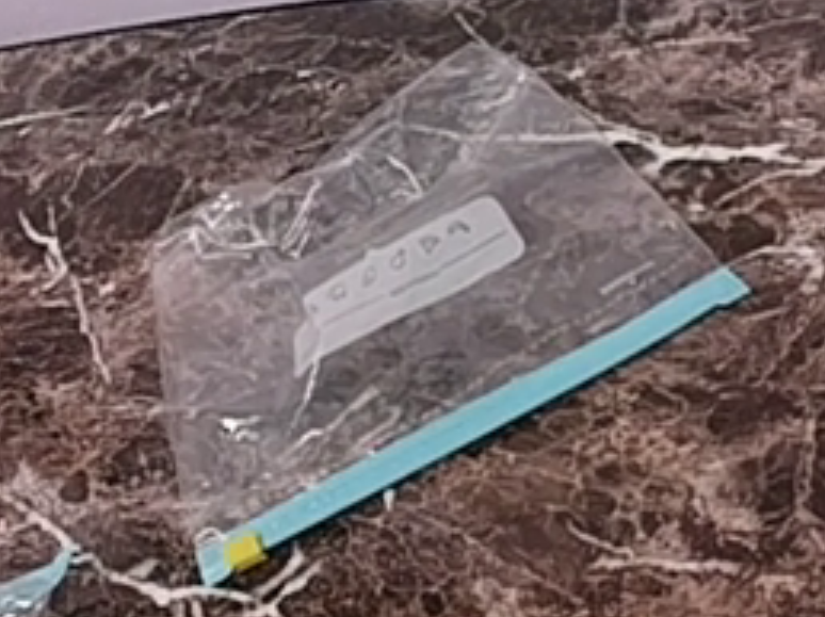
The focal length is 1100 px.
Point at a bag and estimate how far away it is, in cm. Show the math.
Location: (369, 314)
Edges: (167, 414), (623, 161)
Size in the image = sqrt((623 - 167)^2 + (414 - 161)^2) = 521 px
True size ≈ 22.1 cm
Depth = focal length * true size / size in the image = 1100 * 22.1 / 521 = 46.7 cm
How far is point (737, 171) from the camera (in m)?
0.463
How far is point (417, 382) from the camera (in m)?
0.413
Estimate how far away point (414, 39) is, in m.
0.589
